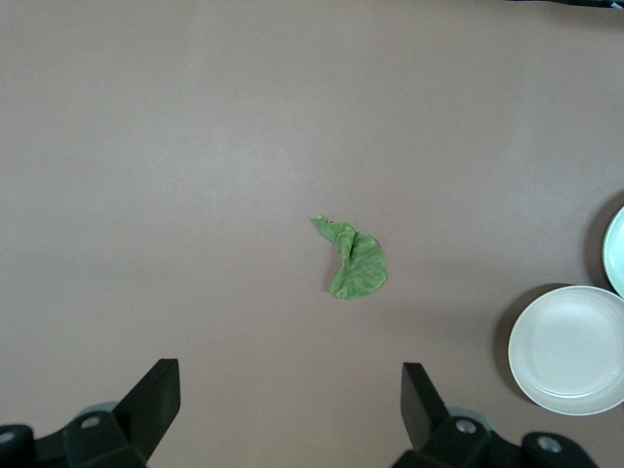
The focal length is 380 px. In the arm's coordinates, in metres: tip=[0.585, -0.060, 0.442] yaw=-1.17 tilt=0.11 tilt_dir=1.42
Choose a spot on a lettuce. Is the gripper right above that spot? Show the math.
Lettuce: pixel (356, 261)
Where the gripper would land: (334, 267)
Error right in the picture ≈ 0.034 m
Error up in the picture ≈ 0.009 m
Picture right, in the arm's axes = (cos(yaw), sin(yaw)) = (cos(-1.17), sin(-1.17)) = (0.390, -0.921)
Picture up, in the arm's axes = (-sin(yaw), cos(yaw)) = (0.921, 0.390)
Move = error right × picture right + error up × picture up = 0.034 × (0.390, -0.921) + 0.009 × (0.921, 0.390) = (0.022, -0.028) m
New position = tip + move = (0.585, -0.060) + (0.022, -0.028) = (0.607, -0.088) m
Length of the move = √(0.022² + (-0.028)²) = 0.036 m
Lined up (within 0.02 m)? 0.036 ≥ 0.02, so no
